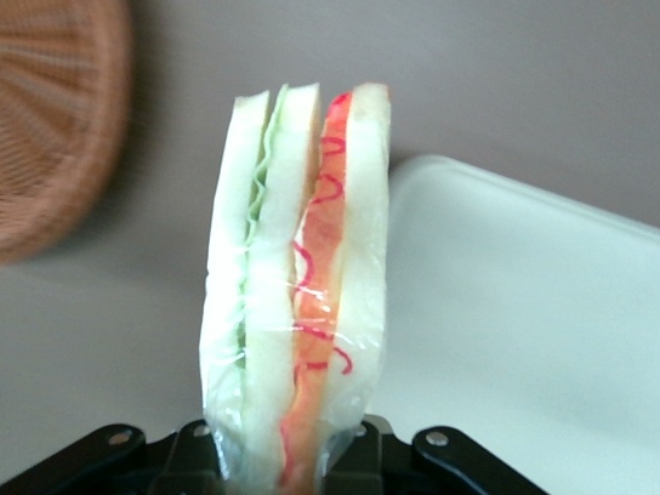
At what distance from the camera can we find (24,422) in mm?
419

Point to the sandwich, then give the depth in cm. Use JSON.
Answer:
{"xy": [297, 296], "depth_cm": 10.8}

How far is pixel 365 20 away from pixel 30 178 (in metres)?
0.254

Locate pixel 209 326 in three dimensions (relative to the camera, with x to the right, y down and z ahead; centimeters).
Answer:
(-2.8, 1.9, 11.1)

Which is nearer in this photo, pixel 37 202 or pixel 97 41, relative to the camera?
pixel 97 41

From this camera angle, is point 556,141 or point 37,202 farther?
point 37,202

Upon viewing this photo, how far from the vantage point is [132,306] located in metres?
0.368

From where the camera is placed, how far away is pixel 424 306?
0.335 m

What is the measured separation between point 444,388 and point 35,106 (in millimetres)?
350

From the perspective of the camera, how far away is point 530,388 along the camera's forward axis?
345 mm

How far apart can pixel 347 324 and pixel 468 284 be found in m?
0.238

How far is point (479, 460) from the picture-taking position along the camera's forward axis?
0.104 metres

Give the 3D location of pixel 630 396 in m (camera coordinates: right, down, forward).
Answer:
(0.215, 0.107, 0.336)

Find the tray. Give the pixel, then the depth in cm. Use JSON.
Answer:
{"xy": [570, 345], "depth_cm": 33.1}

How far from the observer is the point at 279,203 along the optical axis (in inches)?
4.54

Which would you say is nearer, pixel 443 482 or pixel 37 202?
pixel 443 482

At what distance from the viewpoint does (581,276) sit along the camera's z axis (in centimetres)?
31.4

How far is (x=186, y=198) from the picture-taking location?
33.2 centimetres

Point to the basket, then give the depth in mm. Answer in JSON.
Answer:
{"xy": [24, 102], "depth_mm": 313}

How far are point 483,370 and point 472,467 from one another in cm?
26.1
